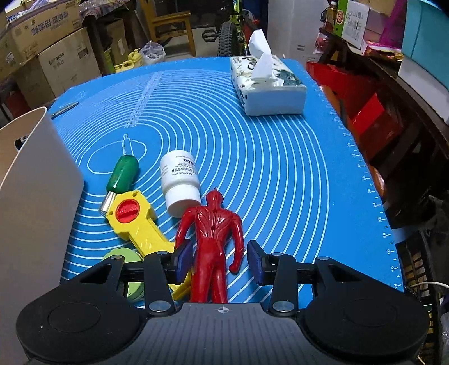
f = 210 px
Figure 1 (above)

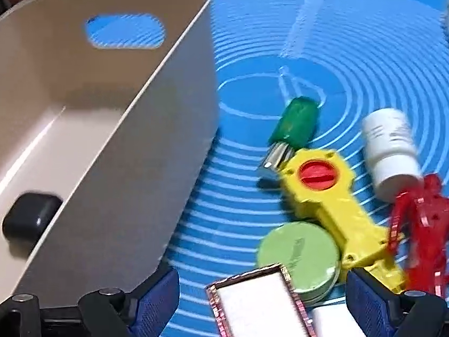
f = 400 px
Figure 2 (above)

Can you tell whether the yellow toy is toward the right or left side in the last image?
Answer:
right
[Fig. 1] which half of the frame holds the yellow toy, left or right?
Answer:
left
